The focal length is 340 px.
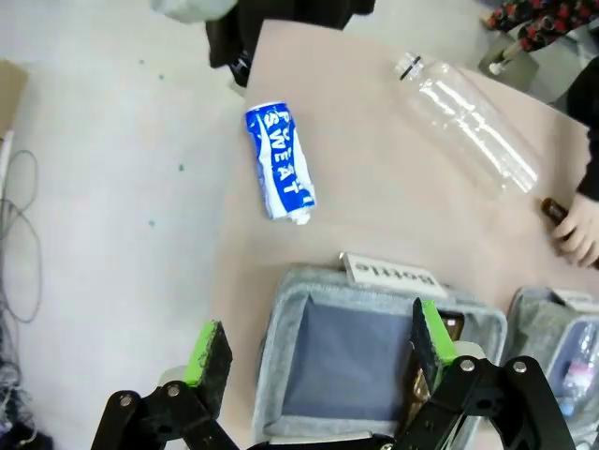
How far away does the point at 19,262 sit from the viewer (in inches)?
46.04

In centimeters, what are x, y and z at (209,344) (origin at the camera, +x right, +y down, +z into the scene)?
(-3.4, 4.2, 11.8)

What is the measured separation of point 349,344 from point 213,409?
32.7 cm

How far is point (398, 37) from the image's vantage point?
4.359 feet

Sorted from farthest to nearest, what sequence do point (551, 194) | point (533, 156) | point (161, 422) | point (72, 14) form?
point (72, 14) > point (551, 194) > point (533, 156) > point (161, 422)

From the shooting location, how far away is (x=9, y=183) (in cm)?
116.7

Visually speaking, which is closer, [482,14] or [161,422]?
[161,422]

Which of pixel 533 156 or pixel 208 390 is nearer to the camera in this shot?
pixel 208 390

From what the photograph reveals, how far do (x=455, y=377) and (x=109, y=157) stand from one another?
143.6 centimetres

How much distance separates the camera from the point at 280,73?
405mm

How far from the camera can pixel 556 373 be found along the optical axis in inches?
17.25

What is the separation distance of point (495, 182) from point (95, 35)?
1.684 meters

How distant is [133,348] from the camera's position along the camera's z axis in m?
1.213

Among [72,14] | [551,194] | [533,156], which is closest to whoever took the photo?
[533,156]

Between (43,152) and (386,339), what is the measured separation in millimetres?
1556

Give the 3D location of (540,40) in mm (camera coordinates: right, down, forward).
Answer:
(1056, -831, 1048)

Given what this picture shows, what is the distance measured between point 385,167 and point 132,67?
1306mm

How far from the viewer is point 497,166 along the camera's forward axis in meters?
0.362

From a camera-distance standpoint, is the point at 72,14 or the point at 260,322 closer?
the point at 260,322

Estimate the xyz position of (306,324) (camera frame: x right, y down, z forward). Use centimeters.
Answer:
(0.8, 11.4, 40.2)

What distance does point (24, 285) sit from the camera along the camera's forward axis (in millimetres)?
1171

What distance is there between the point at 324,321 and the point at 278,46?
35.9cm

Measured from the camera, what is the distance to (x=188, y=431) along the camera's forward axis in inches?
3.01
